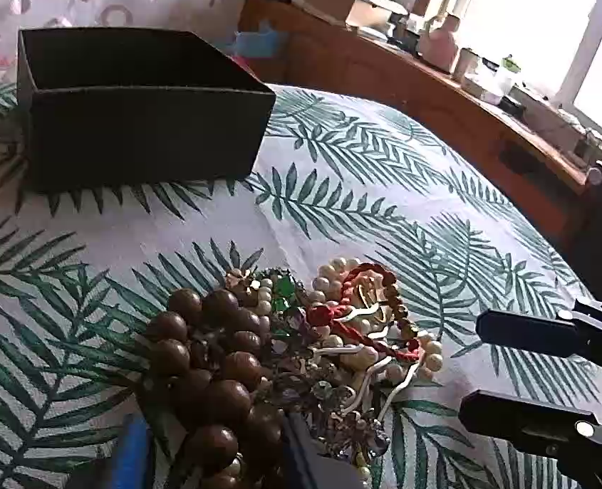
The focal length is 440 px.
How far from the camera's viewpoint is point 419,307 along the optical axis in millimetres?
225

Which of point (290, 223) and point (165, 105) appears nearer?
point (165, 105)

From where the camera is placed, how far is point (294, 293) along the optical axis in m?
0.183

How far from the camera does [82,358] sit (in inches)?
5.17

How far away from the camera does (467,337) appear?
8.79 inches

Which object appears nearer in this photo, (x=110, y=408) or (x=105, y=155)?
(x=110, y=408)

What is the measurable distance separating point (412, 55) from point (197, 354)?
1.791 meters

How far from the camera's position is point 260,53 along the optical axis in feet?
5.936

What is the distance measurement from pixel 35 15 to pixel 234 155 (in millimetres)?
1918

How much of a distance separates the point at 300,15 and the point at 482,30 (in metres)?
0.834

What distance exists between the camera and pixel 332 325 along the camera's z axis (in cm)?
15.6

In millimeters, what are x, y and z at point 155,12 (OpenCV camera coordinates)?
(-620, -1137, 1805)

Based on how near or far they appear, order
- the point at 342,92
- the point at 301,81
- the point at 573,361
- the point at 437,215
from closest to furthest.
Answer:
the point at 573,361 < the point at 437,215 < the point at 342,92 < the point at 301,81

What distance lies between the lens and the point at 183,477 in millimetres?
114

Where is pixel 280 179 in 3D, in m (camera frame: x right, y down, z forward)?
(-0.012, -0.040, 0.273)

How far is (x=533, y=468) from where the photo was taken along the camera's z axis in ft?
0.557

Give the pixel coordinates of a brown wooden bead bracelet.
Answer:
(221, 401)

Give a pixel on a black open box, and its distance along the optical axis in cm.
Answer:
(137,116), 19.2 cm

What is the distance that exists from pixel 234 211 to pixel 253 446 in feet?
0.455
